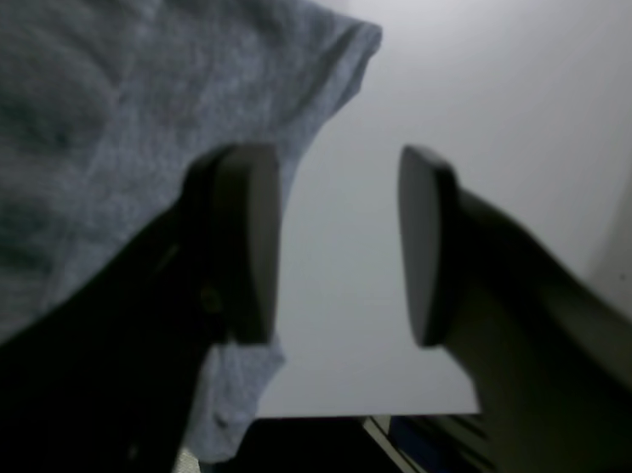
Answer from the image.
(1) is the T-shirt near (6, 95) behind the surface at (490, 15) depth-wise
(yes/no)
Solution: no
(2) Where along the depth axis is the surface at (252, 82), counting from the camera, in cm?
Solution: 21.4 centimeters
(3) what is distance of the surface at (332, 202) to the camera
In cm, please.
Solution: 24.8 centimeters
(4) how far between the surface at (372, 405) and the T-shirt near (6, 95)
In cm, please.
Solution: 23.8 centimeters
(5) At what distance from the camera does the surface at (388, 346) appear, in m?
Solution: 0.282 meters
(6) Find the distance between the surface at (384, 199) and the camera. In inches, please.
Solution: 10.5 inches
